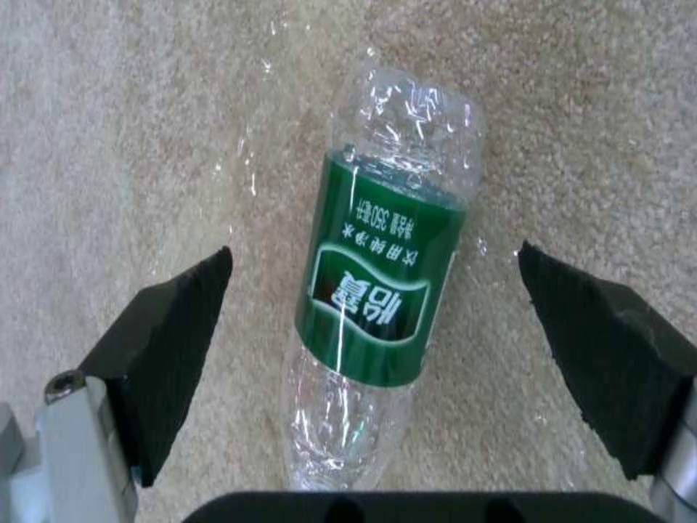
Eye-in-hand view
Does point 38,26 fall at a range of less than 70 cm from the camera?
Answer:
Yes.
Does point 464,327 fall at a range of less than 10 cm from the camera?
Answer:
No.
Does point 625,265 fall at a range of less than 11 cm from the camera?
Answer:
No.
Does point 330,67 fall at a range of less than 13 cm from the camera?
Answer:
No.
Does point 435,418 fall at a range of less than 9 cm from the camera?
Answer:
No.
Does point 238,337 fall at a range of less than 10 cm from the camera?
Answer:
No.
